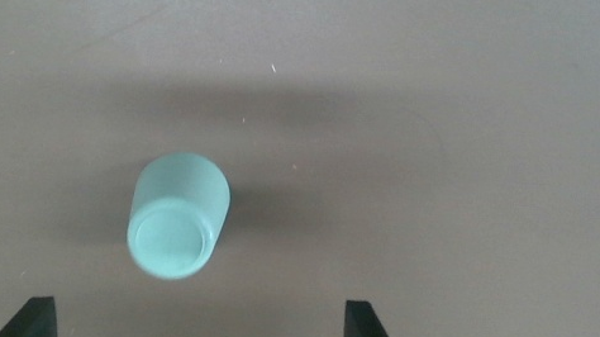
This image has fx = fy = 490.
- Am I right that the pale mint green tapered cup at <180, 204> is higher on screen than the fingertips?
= yes
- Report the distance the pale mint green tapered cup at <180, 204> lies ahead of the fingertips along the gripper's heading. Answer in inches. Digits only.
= 5.7
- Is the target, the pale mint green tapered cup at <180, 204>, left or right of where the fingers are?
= left
